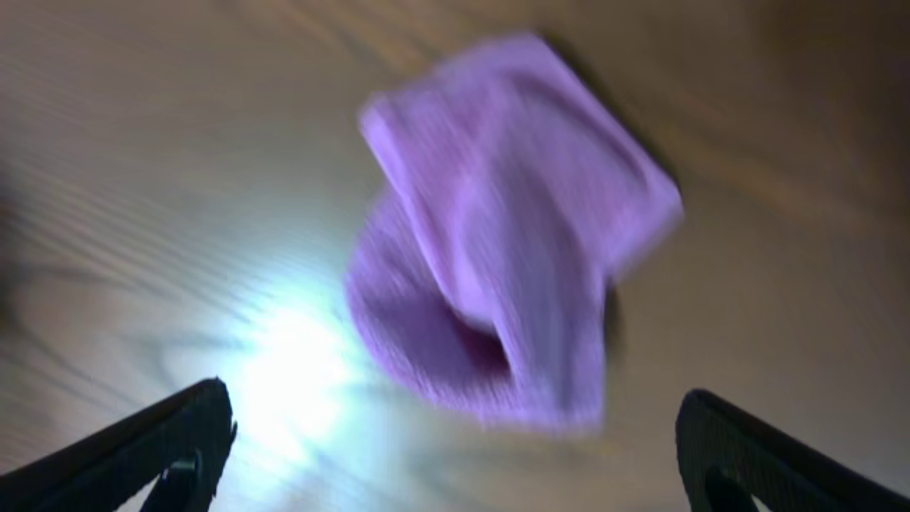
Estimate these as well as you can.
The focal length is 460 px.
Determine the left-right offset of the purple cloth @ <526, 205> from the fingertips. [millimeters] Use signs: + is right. +39
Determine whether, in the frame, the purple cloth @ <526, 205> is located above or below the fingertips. above
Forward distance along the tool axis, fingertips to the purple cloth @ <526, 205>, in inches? 6.3
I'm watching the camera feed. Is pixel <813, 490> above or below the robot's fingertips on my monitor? below
